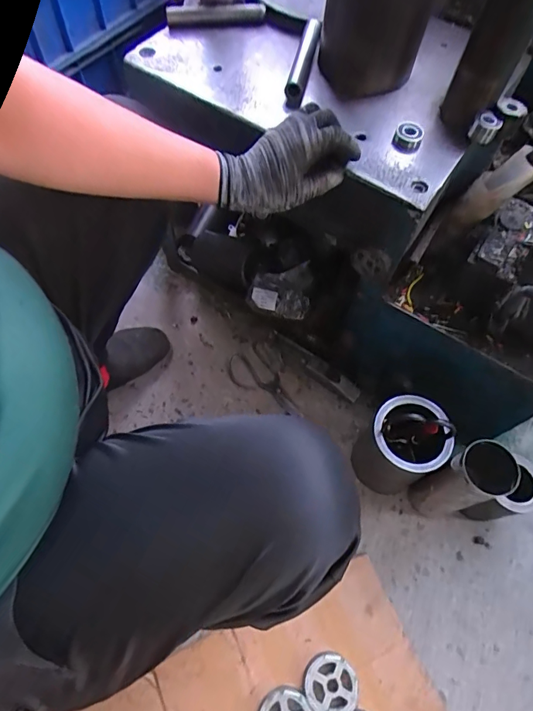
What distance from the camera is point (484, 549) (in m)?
0.792

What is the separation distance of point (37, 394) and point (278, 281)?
0.588 meters

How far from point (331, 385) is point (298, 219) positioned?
0.355 m

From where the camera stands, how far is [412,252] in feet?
2.104

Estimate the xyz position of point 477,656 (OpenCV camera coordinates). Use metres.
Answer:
(0.334, 0.477, 0.719)

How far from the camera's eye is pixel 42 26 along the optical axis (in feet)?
2.756

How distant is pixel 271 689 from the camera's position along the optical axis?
0.672 m

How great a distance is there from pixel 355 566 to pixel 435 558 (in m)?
0.142

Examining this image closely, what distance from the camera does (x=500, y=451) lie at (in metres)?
0.628

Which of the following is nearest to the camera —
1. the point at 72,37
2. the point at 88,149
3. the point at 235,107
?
the point at 88,149

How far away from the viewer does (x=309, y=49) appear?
652mm

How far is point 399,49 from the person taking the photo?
566 mm

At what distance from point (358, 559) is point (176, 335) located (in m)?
0.552

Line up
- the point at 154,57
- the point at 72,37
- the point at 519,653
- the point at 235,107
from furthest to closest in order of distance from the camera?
the point at 72,37
the point at 519,653
the point at 154,57
the point at 235,107

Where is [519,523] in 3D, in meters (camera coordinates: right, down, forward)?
(0.453, 0.301, 0.813)

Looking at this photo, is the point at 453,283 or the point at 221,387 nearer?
the point at 453,283

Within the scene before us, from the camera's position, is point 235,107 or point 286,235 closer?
point 235,107

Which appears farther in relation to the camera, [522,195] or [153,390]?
[153,390]

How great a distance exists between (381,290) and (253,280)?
284 millimetres

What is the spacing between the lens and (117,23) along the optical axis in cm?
92.6

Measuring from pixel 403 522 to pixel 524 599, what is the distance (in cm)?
22.2

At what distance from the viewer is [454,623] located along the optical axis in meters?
0.738

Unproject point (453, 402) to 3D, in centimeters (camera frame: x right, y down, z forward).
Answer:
(31.0, 7.7, 75.3)
